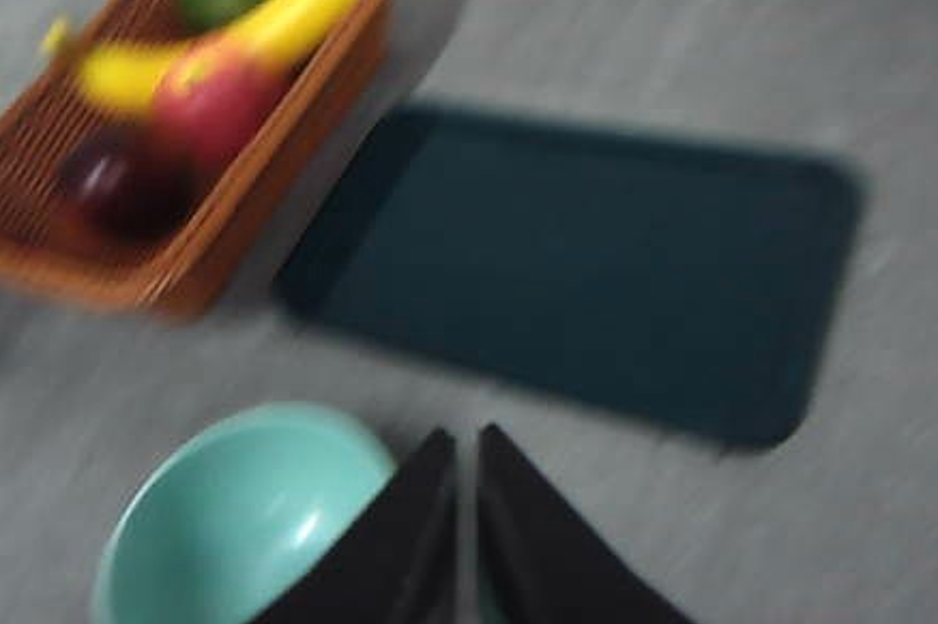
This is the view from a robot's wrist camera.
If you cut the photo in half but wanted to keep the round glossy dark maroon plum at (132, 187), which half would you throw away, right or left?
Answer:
right
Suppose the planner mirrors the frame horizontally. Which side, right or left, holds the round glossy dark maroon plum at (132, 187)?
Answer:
right
